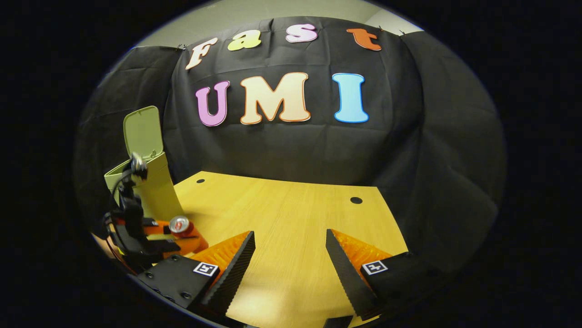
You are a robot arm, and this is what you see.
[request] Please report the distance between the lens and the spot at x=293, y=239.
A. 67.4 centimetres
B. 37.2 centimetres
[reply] B.
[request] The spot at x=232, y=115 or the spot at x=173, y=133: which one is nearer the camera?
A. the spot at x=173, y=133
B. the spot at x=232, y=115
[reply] B.
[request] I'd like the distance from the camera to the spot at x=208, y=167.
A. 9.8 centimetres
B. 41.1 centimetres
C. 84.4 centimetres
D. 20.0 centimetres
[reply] C.
